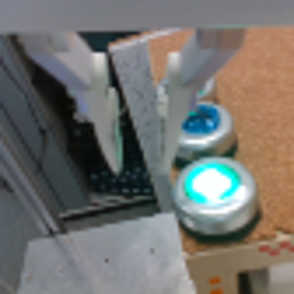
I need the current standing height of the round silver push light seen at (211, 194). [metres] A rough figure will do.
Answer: 0.04 m
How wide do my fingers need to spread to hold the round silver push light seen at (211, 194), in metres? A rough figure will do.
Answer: 0.06 m
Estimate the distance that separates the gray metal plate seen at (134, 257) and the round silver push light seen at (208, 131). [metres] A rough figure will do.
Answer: 0.53 m
